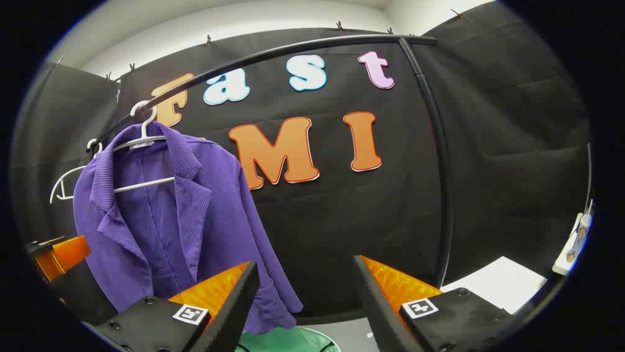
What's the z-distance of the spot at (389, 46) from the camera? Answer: 97.3 centimetres from the camera.
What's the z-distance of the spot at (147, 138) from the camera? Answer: 29.7 centimetres from the camera.
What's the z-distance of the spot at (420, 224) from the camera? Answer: 100.3 centimetres from the camera.
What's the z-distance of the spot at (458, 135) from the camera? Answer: 101.3 centimetres from the camera.
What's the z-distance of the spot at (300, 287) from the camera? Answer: 94.8 centimetres from the camera.
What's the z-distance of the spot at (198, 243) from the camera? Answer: 32.0 centimetres from the camera.
